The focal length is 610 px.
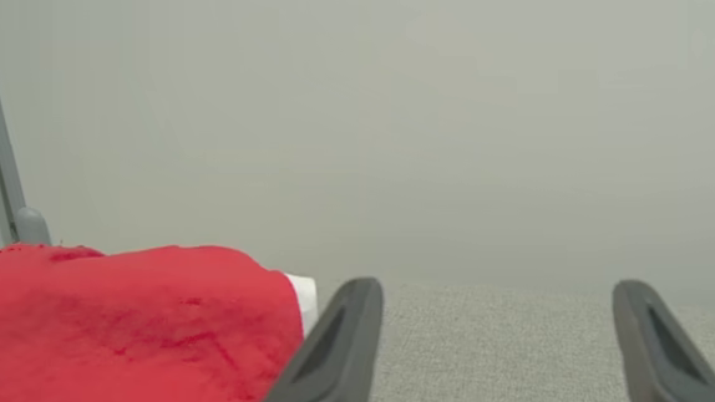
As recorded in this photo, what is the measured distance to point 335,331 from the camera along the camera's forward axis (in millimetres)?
94

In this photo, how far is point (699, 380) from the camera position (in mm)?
72

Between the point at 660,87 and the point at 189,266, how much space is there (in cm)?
52.9

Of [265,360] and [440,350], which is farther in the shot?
[440,350]

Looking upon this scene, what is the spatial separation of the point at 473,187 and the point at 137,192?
0.436 metres

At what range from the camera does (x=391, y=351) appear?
0.366 meters

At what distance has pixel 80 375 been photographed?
0.754ft

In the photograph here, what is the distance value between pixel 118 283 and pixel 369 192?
529 millimetres

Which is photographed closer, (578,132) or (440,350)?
(440,350)

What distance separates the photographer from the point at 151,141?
83.7cm

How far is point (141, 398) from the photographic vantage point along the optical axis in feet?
0.758

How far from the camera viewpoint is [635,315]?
8.5 cm

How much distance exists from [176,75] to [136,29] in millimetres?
63

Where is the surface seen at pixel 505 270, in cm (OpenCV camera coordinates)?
(17.9, 8.6, 73.6)

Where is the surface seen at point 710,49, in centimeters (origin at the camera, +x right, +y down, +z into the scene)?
(35.5, -16.0, 57.3)

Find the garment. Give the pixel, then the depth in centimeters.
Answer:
(8, 373), 22.3 centimeters

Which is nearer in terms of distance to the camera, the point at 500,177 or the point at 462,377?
the point at 462,377

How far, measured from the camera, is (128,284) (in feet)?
0.807
